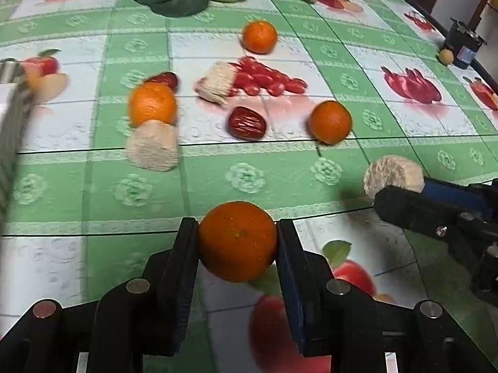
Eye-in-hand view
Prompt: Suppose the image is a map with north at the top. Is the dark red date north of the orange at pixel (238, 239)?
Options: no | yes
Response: yes

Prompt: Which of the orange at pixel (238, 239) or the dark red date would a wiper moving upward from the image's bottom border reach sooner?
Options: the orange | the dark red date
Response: the orange

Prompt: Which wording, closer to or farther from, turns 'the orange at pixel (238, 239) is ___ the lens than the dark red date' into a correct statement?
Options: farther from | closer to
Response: closer to

